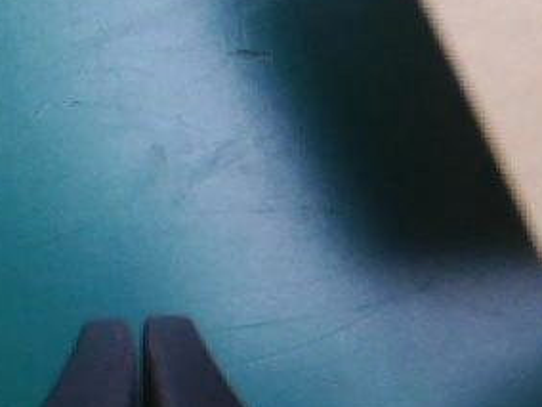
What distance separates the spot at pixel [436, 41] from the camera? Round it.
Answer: Along the camera's viewing axis, the spot at pixel [436, 41] is 0.22 meters out.
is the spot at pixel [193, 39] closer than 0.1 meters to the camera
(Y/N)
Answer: N.
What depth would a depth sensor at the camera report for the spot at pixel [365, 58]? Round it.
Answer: The spot at pixel [365, 58] is at a depth of 0.22 meters.
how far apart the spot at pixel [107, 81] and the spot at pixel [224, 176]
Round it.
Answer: Between the spot at pixel [107, 81] and the spot at pixel [224, 176], the distance is 0.03 meters.
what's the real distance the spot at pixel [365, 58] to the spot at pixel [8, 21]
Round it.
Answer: The distance of the spot at pixel [365, 58] from the spot at pixel [8, 21] is about 0.08 meters.
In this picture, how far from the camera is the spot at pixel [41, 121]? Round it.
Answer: The camera depth at the spot at pixel [41, 121] is 0.20 meters.
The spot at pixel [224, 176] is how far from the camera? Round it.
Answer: The camera is separated from the spot at pixel [224, 176] by 0.21 meters.
